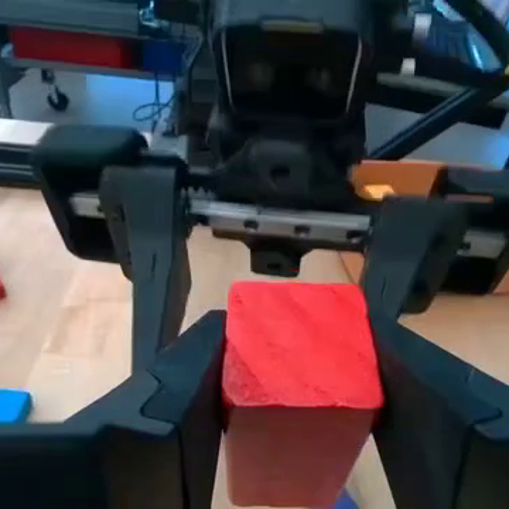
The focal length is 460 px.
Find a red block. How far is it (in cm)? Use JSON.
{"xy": [303, 390], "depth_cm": 8.3}
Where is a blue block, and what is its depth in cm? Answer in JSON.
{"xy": [7, 410], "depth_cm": 30.2}
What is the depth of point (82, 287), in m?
0.42
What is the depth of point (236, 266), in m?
0.46
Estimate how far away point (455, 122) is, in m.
0.49
